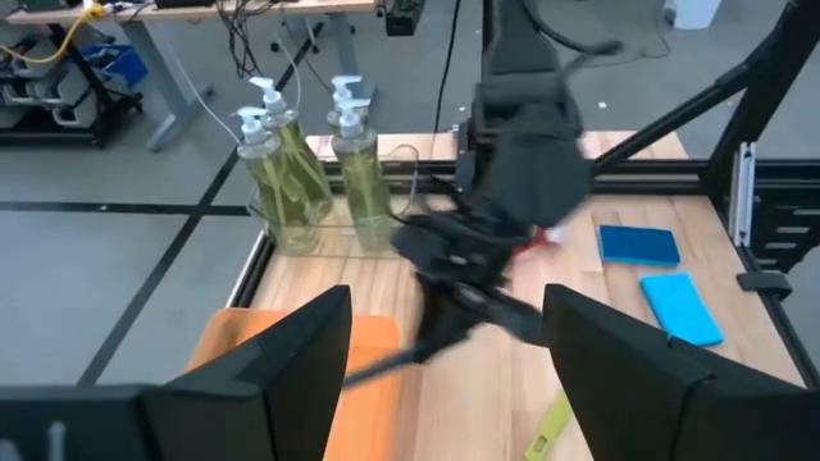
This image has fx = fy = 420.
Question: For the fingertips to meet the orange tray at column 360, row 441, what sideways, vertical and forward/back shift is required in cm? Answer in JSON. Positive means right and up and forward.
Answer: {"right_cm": -7.3, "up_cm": -33.9, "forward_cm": 27.7}

